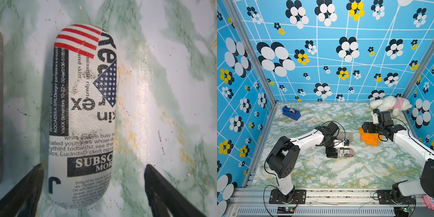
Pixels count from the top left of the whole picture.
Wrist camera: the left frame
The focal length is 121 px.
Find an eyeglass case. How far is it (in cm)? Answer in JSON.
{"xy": [81, 116], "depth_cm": 10.4}
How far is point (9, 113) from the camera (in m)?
0.135
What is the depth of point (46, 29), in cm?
13.6
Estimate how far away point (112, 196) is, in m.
0.143
